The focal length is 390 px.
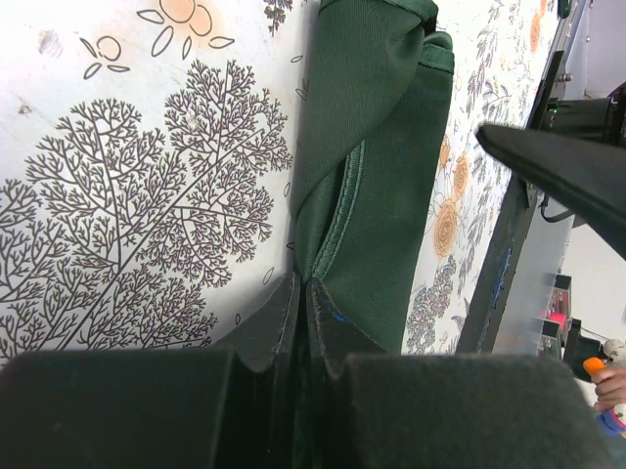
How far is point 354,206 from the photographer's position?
0.151 metres

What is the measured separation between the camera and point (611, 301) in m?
1.693

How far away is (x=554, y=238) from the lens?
0.672 metres

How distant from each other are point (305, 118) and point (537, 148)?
0.259ft

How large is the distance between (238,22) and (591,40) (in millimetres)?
750

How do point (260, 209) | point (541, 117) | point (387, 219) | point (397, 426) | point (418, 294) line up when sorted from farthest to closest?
point (541, 117)
point (418, 294)
point (387, 219)
point (260, 209)
point (397, 426)

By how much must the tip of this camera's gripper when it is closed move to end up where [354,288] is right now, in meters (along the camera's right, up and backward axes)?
(0.022, -0.003, -0.012)

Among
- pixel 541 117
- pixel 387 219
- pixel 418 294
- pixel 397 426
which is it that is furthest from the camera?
pixel 541 117

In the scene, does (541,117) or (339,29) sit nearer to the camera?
(339,29)

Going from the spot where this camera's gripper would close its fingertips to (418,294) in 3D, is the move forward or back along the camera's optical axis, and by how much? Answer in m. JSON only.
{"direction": "forward", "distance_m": 0.101}

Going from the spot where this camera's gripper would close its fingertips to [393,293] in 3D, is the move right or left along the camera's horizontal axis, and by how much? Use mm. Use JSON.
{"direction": "right", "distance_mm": 42}

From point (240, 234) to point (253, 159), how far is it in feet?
0.084

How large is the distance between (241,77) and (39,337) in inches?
3.57

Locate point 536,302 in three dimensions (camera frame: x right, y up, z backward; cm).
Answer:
(38.8, -10.8, -63.8)

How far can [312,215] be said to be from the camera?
0.138 meters

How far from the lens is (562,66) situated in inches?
19.04

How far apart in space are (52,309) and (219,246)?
0.161ft

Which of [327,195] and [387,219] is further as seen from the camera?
[387,219]

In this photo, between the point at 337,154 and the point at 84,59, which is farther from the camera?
the point at 337,154

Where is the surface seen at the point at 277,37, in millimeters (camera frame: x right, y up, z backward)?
(-9, 68, -129)

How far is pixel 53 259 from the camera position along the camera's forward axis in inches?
3.48

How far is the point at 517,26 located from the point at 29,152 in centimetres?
38.8

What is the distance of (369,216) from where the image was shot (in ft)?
0.525

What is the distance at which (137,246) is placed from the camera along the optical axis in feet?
0.339

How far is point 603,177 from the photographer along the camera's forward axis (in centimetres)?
12.3

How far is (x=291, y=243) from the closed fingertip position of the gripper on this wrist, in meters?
0.016

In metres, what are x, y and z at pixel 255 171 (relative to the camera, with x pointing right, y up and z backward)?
(-0.017, 0.023, -0.131)
